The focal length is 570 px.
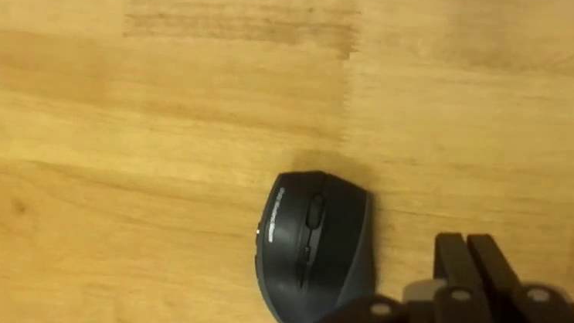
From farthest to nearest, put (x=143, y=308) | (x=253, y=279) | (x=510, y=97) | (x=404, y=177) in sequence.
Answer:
(x=143, y=308) > (x=253, y=279) > (x=404, y=177) > (x=510, y=97)

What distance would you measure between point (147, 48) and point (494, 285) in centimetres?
26.6

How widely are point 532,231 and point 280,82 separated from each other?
16.4 centimetres

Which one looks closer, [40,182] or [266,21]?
[266,21]

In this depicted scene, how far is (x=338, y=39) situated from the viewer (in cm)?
31.1

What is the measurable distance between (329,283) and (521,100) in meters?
0.14

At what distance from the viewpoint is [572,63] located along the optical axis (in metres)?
0.28

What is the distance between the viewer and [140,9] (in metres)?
0.34

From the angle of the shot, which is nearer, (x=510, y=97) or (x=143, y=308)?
(x=510, y=97)

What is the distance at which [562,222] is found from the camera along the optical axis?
0.968 ft

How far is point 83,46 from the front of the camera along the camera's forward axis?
35.3cm

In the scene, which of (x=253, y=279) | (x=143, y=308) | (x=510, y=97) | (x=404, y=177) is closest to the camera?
(x=510, y=97)

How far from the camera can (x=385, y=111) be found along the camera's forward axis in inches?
12.25

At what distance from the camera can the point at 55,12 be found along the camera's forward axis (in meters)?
0.35

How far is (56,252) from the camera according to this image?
389 millimetres

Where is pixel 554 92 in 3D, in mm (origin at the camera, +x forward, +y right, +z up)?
(284, 139, 36)

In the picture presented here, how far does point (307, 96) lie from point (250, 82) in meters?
0.03

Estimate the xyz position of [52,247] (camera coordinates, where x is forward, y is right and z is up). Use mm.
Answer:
(389, -152, -57)

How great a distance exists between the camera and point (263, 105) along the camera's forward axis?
1.082ft

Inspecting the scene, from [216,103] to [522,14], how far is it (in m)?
0.17

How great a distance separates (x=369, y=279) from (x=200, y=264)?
0.356 ft

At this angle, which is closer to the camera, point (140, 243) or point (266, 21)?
point (266, 21)

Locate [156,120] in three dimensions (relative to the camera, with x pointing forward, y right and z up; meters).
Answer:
(0.350, -0.076, 0.024)
